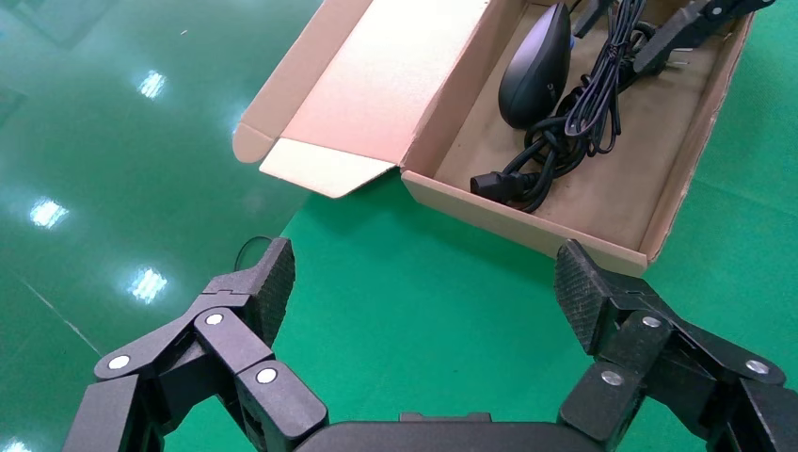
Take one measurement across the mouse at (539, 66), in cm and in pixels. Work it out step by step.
Real size: about 4.7 cm
Edge pixels: (515, 53), (566, 82)
Apparent size = sqrt((566 - 515)^2 + (82 - 53)^2) = 59 px
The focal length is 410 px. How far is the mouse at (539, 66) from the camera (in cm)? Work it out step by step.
Depth = focal length * real size / apparent size = 410 * 4.7 / 59 = 32.7 cm
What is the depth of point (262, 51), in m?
0.467
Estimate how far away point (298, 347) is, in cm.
33.7
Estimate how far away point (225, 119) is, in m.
0.447
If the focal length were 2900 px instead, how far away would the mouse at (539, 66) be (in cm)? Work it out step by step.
Depth = focal length * real size / apparent size = 2900 * 4.7 / 59 = 231.0 cm
